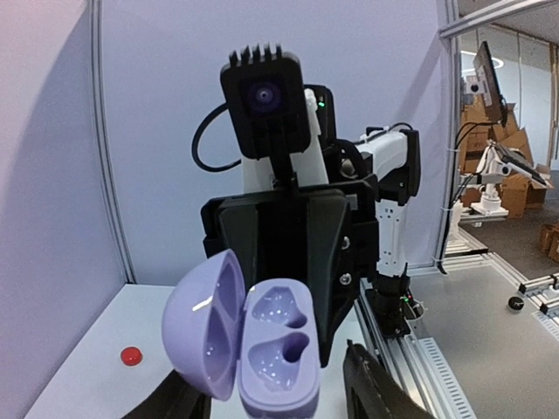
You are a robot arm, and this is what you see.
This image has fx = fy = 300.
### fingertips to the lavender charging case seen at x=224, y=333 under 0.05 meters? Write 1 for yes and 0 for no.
1

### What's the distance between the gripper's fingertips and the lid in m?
Right now, the lid is 0.04 meters from the gripper tips.

